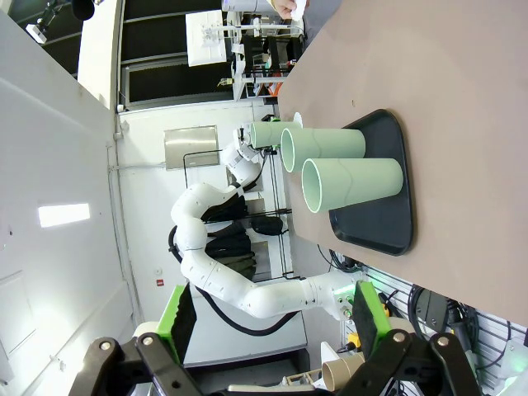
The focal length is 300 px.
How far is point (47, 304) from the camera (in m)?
1.71
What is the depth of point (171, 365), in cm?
9.7
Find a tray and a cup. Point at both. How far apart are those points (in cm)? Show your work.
Tray: pixel (378, 224), depth ≈ 57.5 cm
Cup: pixel (343, 181), depth ≈ 43.8 cm
Difference across the image ≈ 13.1 cm
Depth difference = 57.5 − 43.8 = 13.7 cm
Total distance = √(difference across the image² + depth difference²) = √(13.1² + 13.7²) = 19.0 cm
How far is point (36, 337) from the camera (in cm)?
145.3
